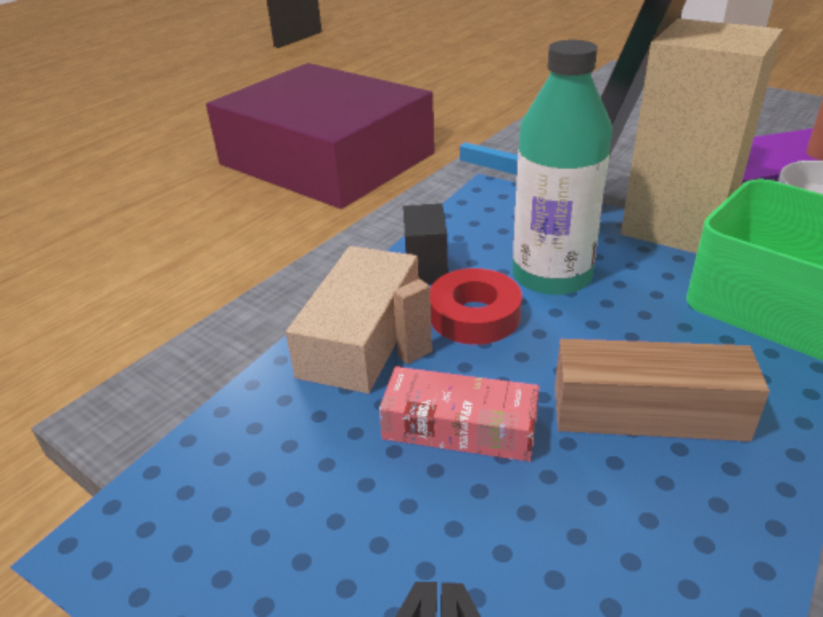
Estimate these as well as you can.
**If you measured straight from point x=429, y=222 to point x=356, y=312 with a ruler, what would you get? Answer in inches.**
4.4

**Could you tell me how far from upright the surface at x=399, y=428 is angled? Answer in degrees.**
0

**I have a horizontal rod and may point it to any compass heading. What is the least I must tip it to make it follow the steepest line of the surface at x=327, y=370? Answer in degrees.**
90

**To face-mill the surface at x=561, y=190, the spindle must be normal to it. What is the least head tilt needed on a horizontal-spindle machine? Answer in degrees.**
0

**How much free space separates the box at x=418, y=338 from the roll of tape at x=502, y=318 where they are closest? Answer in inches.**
0.6

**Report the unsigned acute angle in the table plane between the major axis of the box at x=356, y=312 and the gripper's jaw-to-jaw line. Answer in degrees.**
74

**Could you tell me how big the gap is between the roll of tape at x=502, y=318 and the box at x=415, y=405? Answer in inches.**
2.3

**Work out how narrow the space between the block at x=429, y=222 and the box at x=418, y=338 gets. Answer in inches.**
2.7

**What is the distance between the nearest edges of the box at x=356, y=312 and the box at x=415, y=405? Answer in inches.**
0.7

